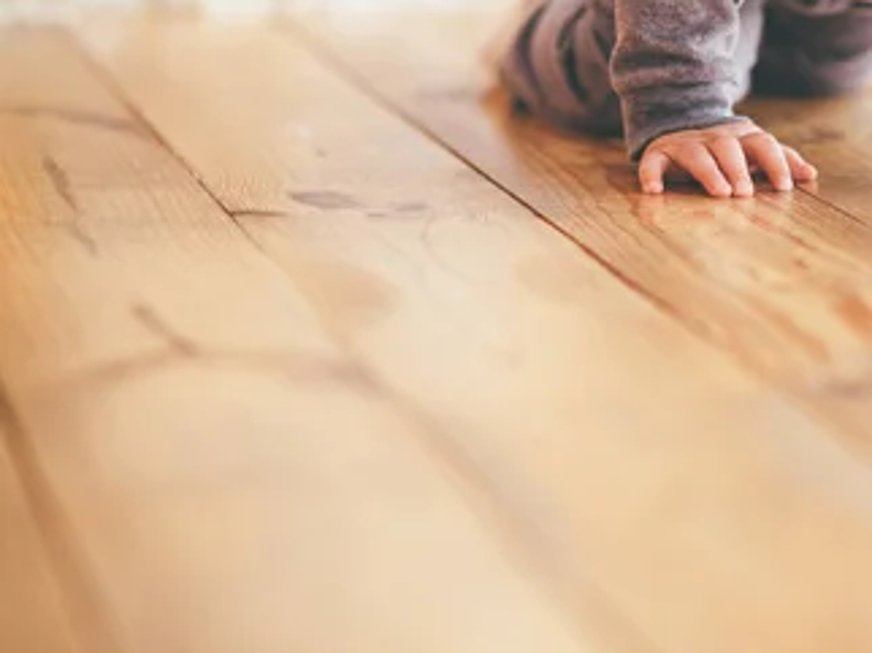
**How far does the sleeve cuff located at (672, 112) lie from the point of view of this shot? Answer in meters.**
Around 1.94 metres.

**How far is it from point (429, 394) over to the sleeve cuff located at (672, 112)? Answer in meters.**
Around 0.43 metres, point to point.

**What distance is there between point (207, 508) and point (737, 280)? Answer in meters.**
About 0.37 metres.

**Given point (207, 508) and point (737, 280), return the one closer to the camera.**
That would be point (207, 508).

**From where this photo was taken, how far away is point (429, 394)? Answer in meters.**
Point (429, 394) sits about 1.54 metres away.

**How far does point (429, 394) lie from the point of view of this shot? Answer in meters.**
Estimated at 1.54 metres.

